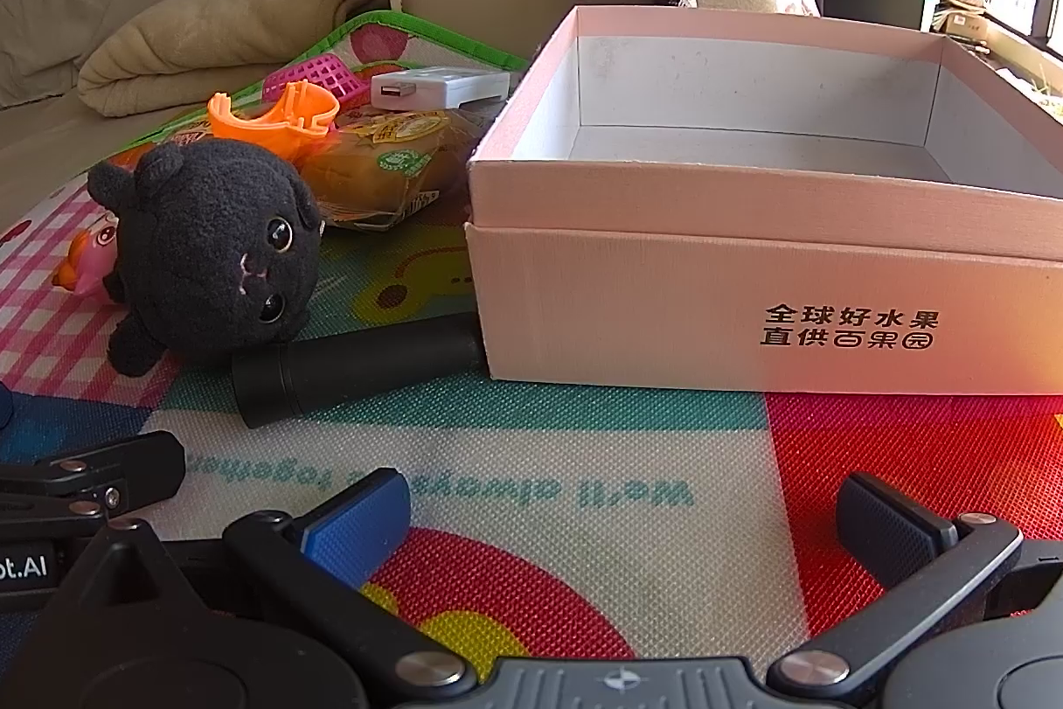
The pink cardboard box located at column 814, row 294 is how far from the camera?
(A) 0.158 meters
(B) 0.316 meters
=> A
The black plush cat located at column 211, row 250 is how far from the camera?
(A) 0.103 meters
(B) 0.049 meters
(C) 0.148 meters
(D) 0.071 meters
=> C
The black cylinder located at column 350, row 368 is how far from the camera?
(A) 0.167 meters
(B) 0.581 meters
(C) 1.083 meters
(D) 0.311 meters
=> A
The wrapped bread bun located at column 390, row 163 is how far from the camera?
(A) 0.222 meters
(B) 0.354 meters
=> A
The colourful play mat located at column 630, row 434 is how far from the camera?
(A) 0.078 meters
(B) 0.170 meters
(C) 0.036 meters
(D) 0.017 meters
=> B
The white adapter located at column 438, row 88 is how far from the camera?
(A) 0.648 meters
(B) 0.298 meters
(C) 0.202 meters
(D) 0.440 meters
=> B
